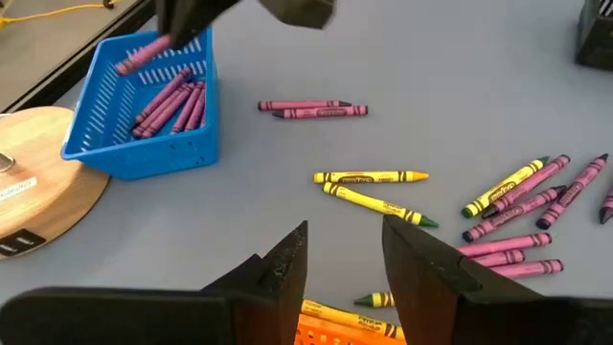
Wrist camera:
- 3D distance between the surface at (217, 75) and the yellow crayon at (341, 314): 11.1 inches
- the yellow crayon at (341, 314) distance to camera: 7.7 inches
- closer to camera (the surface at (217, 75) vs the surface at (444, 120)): The surface at (444, 120)
